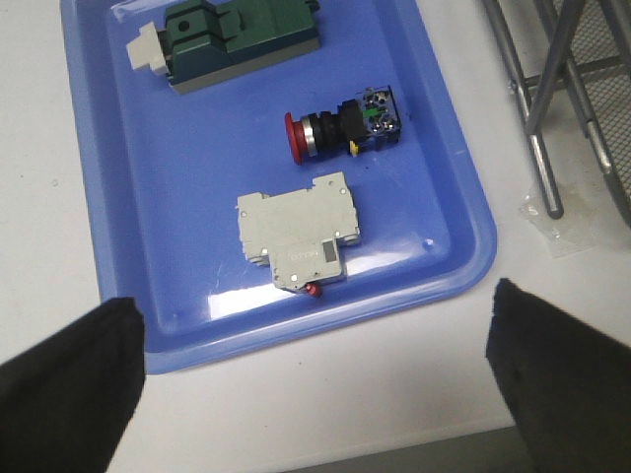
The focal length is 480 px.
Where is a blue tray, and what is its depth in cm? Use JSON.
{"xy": [170, 158], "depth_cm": 37.3}
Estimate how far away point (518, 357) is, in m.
0.089
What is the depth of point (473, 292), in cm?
32.2
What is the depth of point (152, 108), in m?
0.385
